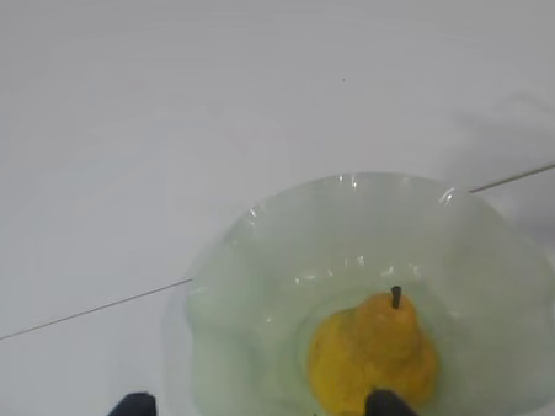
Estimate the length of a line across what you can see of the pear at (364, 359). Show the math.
True size: about 7.3 cm
Endpoints: (308, 377), (430, 340)
Apparent size = sqrt((430 - 308)^2 + (377 - 340)^2) = 127 px
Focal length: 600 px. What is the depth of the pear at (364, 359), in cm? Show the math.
Distance = focal length * true size / apparent size = 600 * 7.3 / 127 = 34.5 cm
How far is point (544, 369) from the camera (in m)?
0.322
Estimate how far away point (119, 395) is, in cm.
42.1
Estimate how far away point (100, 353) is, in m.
0.445
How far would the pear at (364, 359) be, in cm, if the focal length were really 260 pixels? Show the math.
Distance = focal length * true size / apparent size = 260 * 7.3 / 127 = 14.9 cm
